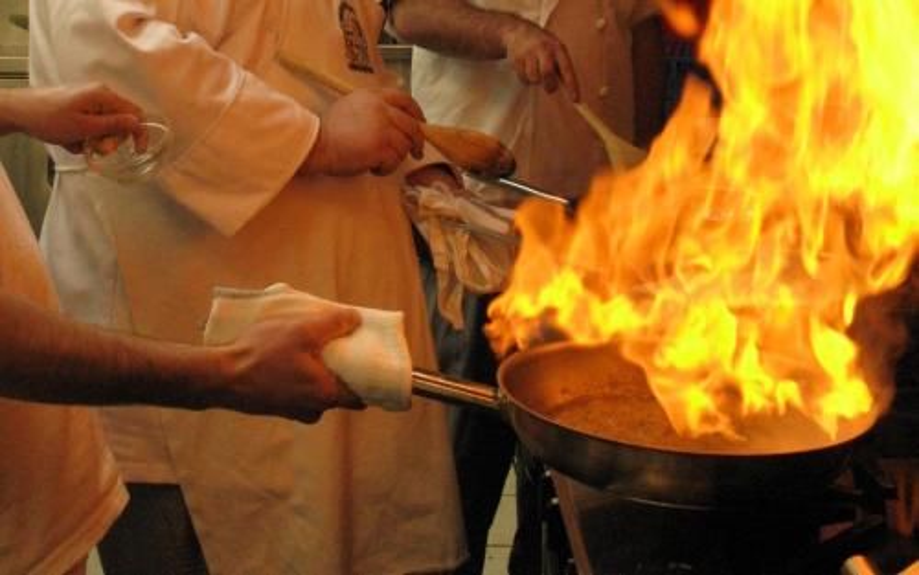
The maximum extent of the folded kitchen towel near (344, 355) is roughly 0.17 meters.
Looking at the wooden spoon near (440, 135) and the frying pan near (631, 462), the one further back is the wooden spoon.
